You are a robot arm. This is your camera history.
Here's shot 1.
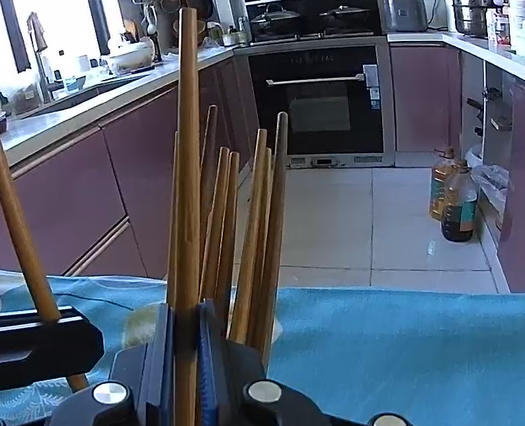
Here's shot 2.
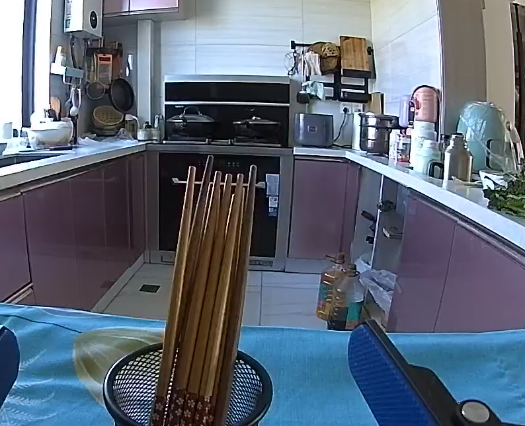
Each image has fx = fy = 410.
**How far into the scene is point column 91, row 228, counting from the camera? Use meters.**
Approximately 1.69 metres.

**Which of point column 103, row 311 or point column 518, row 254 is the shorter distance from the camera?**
Point column 518, row 254.

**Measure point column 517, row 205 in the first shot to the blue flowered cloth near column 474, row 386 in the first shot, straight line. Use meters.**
Approximately 1.16 metres.

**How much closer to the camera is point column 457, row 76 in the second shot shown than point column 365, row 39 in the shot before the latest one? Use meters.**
0.39 metres.

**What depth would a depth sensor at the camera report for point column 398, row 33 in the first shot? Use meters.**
Approximately 2.06 metres.

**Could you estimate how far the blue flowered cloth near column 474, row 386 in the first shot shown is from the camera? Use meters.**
Approximately 0.24 metres.

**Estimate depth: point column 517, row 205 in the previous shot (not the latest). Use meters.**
Approximately 1.15 metres.

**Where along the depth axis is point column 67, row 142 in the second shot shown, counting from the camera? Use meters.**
Approximately 2.08 metres.

